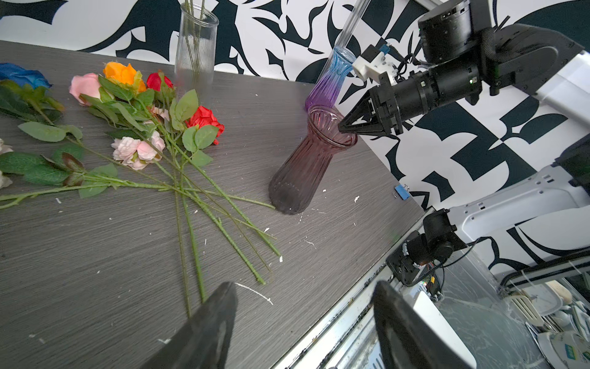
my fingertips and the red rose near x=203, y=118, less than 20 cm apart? No.
